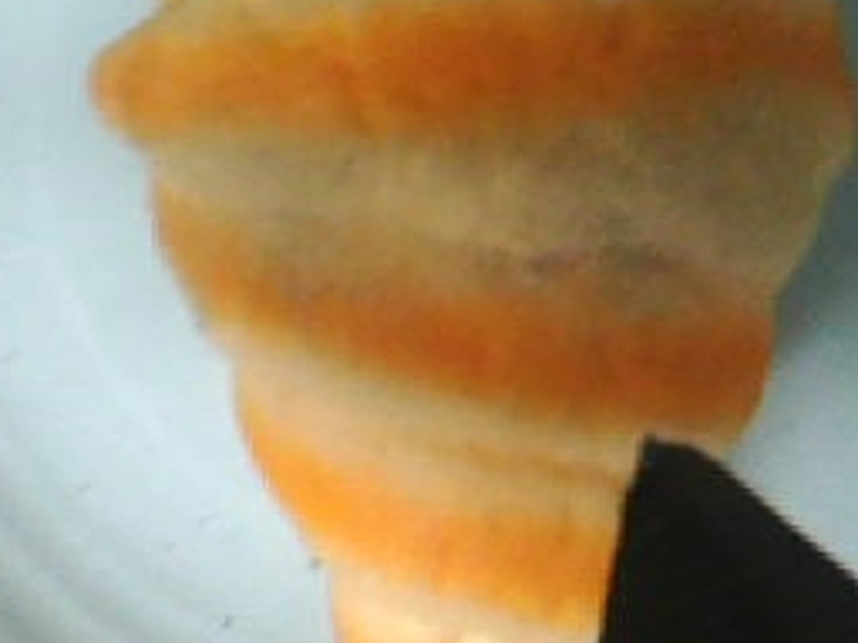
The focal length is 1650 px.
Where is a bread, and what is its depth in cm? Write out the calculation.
Position in the image: (482, 89)
Edge pixels: (194, 302), (836, 23)
Span in the image = sqrt((836 - 194)**2 + (302 - 23)**2) = 700 px
Actual span ~ 7.4 cm
Depth = focal length * actual span / span in the image = 1650 * 7.4 / 700 = 17.4 cm
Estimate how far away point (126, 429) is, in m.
0.218
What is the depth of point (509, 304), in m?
0.166
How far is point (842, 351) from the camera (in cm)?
20.4
